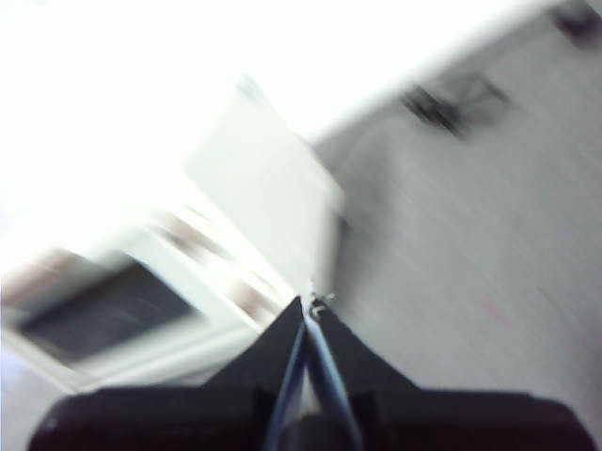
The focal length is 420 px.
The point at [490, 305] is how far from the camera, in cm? 31.0 centimetres
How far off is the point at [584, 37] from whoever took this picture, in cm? 52.5 centimetres
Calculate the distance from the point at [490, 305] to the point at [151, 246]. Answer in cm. 26.2 centimetres
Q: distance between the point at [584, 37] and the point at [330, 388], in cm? 61.4 centimetres
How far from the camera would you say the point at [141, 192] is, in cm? 31.1 centimetres
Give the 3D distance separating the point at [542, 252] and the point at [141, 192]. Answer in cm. 30.0 centimetres
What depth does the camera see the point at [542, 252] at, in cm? 31.9 centimetres
